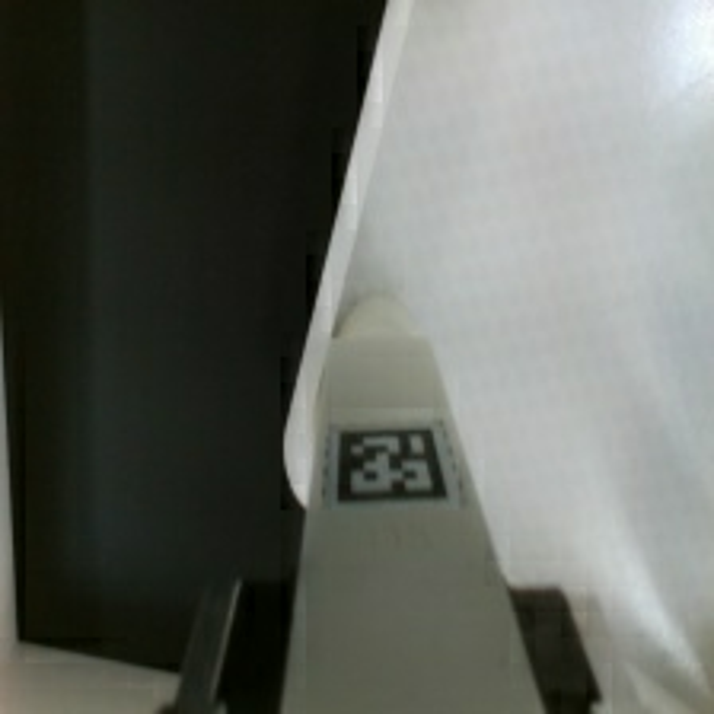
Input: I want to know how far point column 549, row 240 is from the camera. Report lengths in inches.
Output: The camera is 6.8 in from point column 549, row 240.
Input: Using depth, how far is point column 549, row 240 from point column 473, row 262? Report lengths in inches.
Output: ~1.0 in
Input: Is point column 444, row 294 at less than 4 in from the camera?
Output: no
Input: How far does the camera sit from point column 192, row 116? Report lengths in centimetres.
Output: It's about 17.1 cm away.
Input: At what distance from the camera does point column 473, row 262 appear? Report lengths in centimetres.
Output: 17.5 cm, roughly.
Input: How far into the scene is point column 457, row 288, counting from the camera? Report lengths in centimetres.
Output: Close to 17.6 cm.
